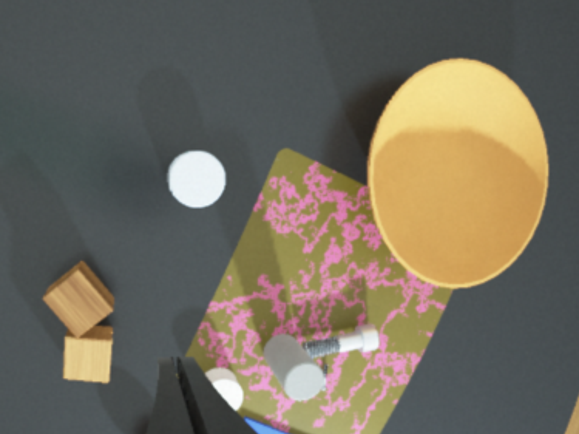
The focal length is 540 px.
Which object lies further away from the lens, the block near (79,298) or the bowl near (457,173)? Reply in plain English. The farther one is the bowl.
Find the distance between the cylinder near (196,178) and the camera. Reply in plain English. The depth is 42.1 cm.
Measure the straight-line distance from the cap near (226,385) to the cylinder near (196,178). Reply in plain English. 17.8 cm
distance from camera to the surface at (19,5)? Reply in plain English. 38.7 cm, roughly.
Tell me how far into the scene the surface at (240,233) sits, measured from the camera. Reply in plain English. That's 46.4 cm.
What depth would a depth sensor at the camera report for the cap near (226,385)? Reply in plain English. I'd say 44.8 cm.
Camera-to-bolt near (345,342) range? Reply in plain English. It's roughly 48.4 cm from the lens.
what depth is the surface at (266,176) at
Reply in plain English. That's 46.5 cm.
